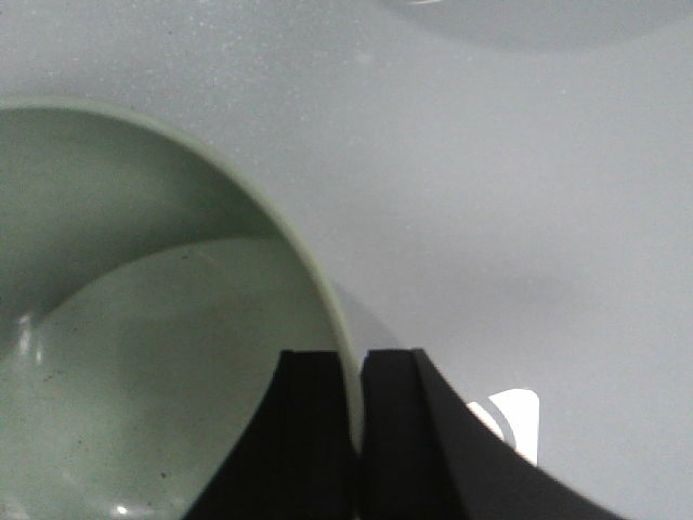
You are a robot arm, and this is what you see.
For this image, determine the depth of the point at (239,256).
=> 0.162 meters
Check whether the distance from the camera to the point at (467,35) exceeds 0.41 meters. True or false?
=> false
Depth reading at the point at (669,458)?
=> 0.165 meters
So how far away from us is the point at (499,17) in this picture?
=> 0.167 meters
Tell me the distance between the point at (86,323) and the point at (454,505).
=> 0.134 meters
Compute the norm of the vector from the point at (669,458) to the point at (499,17).
=> 0.146 meters
Is the point at (86,323) nearer than 0.07 meters to the camera or not? True or false?
=> false
Give the depth of the point at (454,505) relative to the camera.
=> 0.069 meters
